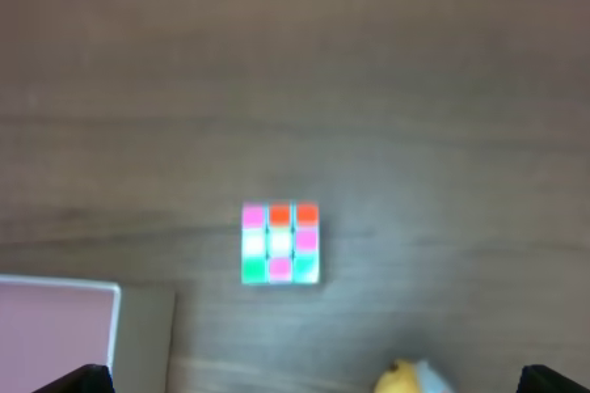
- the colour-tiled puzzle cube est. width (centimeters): 5.6
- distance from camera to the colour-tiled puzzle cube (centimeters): 30.5
